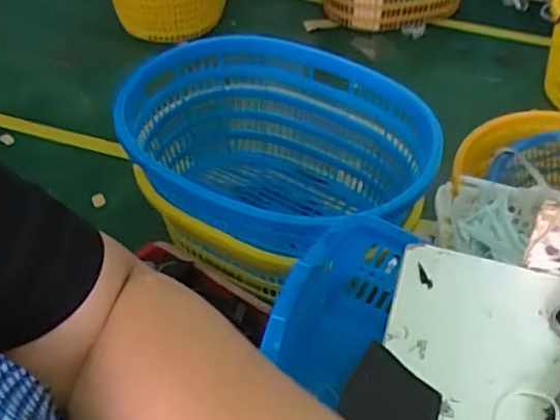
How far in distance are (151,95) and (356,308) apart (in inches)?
27.63

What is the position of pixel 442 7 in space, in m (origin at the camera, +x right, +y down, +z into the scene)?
(0.569, -0.710, 2.161)

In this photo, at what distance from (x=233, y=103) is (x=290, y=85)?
150mm

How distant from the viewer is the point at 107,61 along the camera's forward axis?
216.0 centimetres

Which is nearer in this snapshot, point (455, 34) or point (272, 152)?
point (272, 152)

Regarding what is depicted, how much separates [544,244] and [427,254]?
0.326 ft

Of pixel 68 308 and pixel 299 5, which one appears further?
pixel 299 5

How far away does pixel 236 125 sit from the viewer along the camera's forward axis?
1532mm

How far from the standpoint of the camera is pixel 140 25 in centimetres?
213.1

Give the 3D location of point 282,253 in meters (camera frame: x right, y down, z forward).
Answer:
(0.004, 0.079, 1.130)

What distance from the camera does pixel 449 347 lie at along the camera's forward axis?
49.1cm

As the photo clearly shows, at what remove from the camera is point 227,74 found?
147.5 cm

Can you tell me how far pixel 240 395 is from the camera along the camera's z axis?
27.1 centimetres

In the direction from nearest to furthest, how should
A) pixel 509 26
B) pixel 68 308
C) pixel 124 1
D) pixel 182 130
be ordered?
1. pixel 68 308
2. pixel 182 130
3. pixel 124 1
4. pixel 509 26

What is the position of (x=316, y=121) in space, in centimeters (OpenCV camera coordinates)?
(8.6, -21.0, 146.6)

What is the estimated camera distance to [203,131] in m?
1.534

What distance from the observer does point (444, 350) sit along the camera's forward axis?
48.9 cm

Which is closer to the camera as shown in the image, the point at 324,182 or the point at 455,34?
the point at 324,182

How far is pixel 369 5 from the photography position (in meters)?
2.147

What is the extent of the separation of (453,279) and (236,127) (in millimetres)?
1058

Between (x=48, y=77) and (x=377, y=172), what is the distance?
4.523 feet

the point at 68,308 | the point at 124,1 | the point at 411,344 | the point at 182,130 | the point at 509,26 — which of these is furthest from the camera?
the point at 509,26

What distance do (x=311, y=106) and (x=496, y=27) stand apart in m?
1.203
